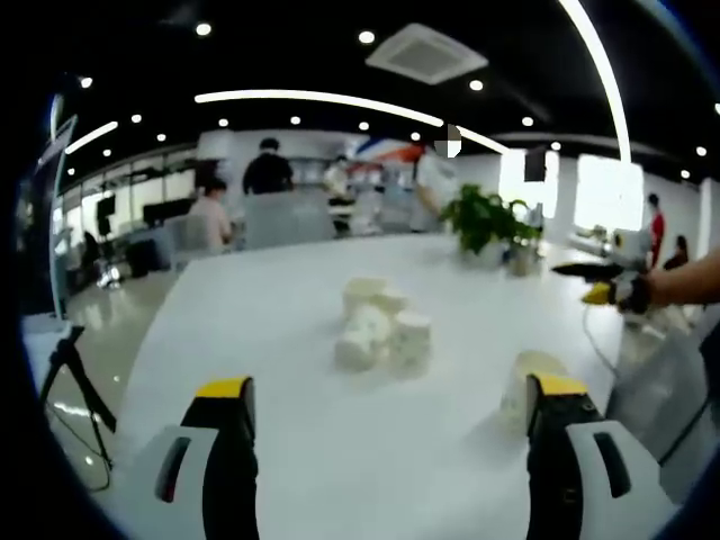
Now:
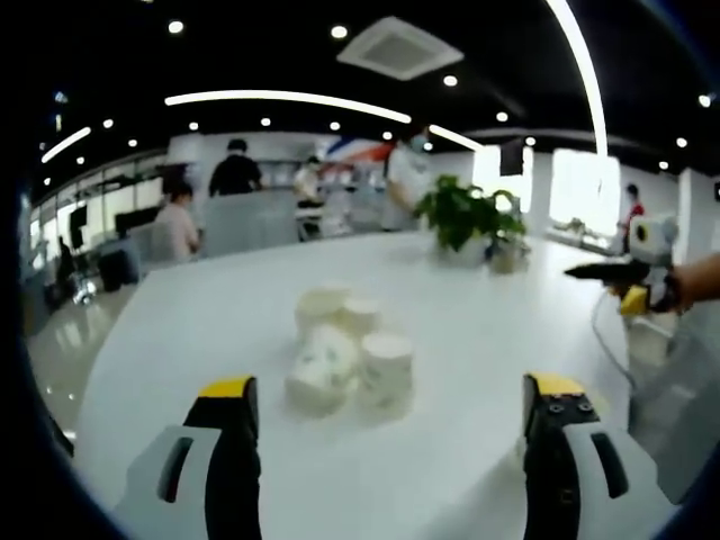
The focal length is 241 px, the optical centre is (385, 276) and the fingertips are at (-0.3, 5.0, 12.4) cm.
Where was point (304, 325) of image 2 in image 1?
[348, 306]
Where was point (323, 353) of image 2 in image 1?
[365, 325]
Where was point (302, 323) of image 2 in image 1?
[347, 304]
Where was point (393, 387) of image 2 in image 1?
[416, 350]
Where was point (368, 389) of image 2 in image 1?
[398, 351]
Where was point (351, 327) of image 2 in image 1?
[386, 309]
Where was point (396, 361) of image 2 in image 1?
[420, 329]
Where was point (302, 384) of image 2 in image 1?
[350, 345]
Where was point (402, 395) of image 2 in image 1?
[421, 356]
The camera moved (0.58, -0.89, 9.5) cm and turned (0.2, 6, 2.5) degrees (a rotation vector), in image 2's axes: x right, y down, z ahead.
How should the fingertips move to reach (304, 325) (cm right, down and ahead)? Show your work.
Same point in image 1: (348, 306)
Lens distortion: too large to triangulate
Depth ~ 28.7 cm
Right of the camera ~ -10.2 cm
Down from the camera ~ 6.2 cm
Offset = (right, down, depth) - fingertips = (-10.2, 6.2, 28.7) - (-0.3, 5.0, 12.4) = (-9.9, 1.2, 16.3) cm
Would closing now pinch that exact spot? no
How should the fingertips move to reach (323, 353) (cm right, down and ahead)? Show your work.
Same point in image 1: (365, 325)
Lens distortion: too large to triangulate
Depth ~ 24.0 cm
Right of the camera ~ -6.6 cm
Down from the camera ~ 8.2 cm
Offset = (right, down, depth) - fingertips = (-6.6, 8.2, 24.0) - (-0.3, 5.0, 12.4) = (-6.3, 3.2, 11.6) cm
Would closing now pinch that exact spot? no
